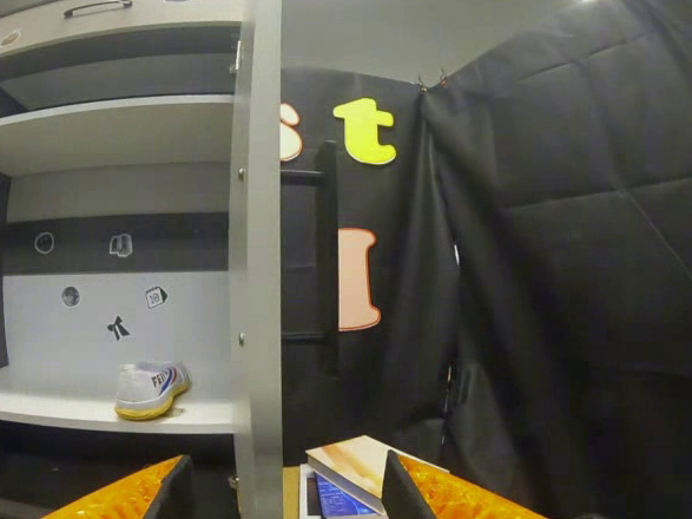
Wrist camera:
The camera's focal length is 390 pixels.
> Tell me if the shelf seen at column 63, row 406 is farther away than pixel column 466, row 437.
No.
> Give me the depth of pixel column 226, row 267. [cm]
70.2 cm, roughly.
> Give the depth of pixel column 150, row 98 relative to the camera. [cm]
That's 43.4 cm.
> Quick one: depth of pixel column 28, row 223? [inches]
About 22.2 in.
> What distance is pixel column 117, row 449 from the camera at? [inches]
Somewhere near 22.2 in.
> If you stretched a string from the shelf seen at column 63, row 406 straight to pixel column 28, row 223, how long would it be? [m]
Around 0.460 m, point to point.
